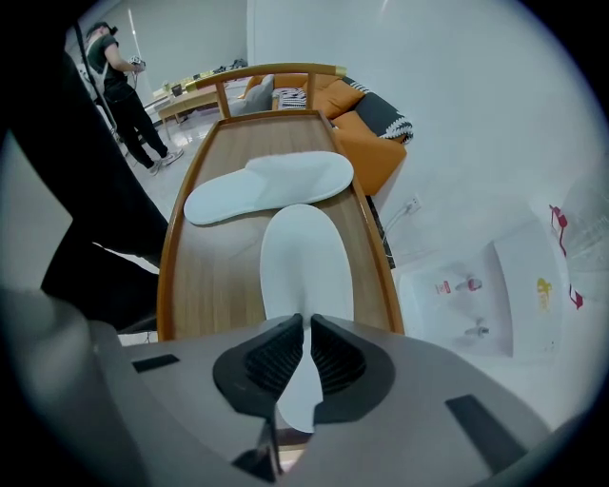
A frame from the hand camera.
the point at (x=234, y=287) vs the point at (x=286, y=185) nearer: point at (x=234, y=287)
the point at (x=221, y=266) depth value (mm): 167
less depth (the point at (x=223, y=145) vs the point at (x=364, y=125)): point at (x=223, y=145)
